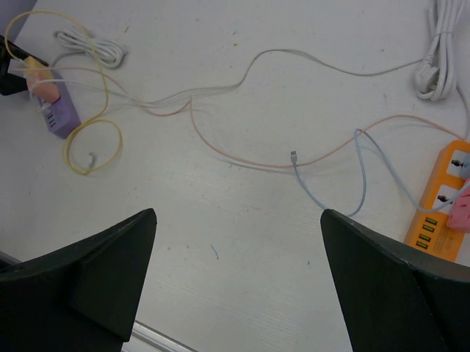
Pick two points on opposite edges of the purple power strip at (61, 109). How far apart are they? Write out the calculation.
Real size ~ 5.7 cm
Edge pixels: (44, 117), (73, 105)
Apparent size = sqrt((73 - 44)**2 + (117 - 105)**2) = 31 px
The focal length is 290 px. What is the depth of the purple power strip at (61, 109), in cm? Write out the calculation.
Depth = focal length * real size / apparent size = 290 * 5.7 / 31 = 53.3 cm
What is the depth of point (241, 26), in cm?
52.6
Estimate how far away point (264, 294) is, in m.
0.395
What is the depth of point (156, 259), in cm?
44.8
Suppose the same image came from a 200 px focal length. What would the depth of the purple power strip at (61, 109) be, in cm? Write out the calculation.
Depth = focal length * real size / apparent size = 200 * 5.7 / 31 = 36.8 cm
